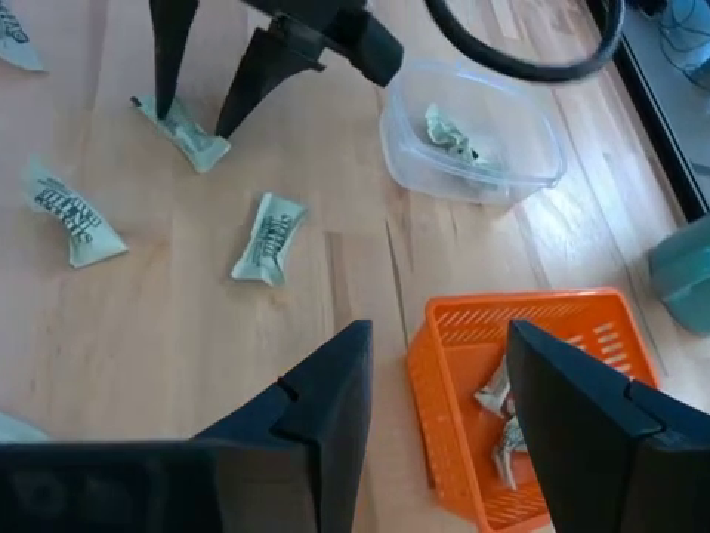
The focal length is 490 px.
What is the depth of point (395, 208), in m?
0.34
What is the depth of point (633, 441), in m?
0.06
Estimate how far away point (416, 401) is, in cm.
27.8
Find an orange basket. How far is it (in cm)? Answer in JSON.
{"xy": [459, 342], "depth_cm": 30.2}
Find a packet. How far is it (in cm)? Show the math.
Location: (98, 243)
Edges: (31, 161), (101, 260)
Apparent span = √((101 − 31)² + (260 − 161)²) = 121 px
True span ≈ 5.8 cm
Distance from the camera = focal length × true span ÷ apparent span = 490 × 5.8 ÷ 121 = 23.5 cm
